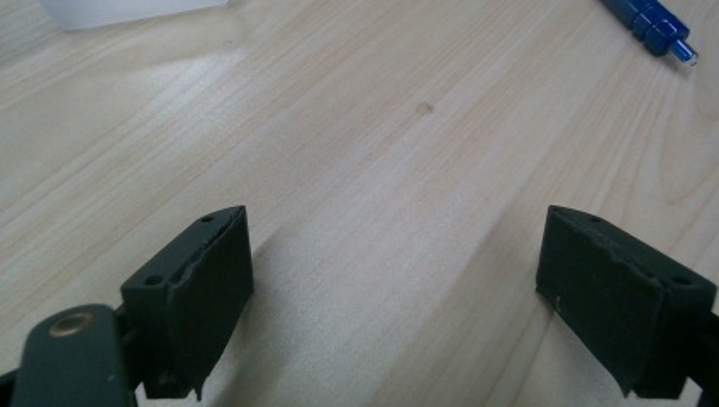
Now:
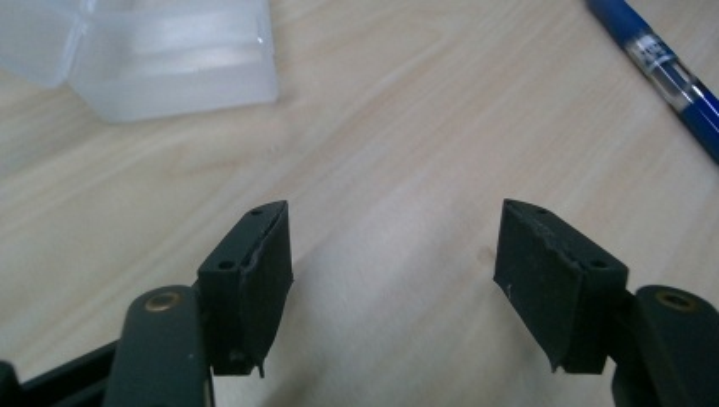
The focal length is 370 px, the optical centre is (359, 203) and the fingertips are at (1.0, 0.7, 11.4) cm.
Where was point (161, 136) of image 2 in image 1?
[120, 39]
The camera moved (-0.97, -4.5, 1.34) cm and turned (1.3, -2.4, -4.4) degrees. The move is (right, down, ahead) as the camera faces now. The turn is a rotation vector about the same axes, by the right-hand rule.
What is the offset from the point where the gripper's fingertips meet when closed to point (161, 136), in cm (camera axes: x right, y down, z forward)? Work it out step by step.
In image 1: (120, 39)
Lens distortion: small
With the camera's turn undone = (120, 39) rotated by (-1.3, 2.4, 4.4) degrees = (156, 36)
Disparity in y = 36 - 136 = -100 px
Pixels from centre = 36 - 203 = -167 px
Depth = (focal length * move down - pixels from centre * move ahead) / disparity = (370 * (-4.5) - (-167) * 1.34) / (-100) = (-1665 - (-223.78)) / (-100) = -1441.22 / (-100) = 14.4 cm
Right of the camera = (x - centre x) * depth / focal length = (161 - 359) * 14.4 / 370 = -7.7 cm
Down from the camera = (y - centre y) * depth / focal length = (136 - 203) * 14.4 / 370 = -2.6 cm
From the fingertips = (right, down, depth) - fingertips = (-7.7, -2.6, 14.4) - (1.0, 0.7, 11.4) = (-8.7, -3.3, 3.0) cm
Would the fingertips close on that exact spot? no
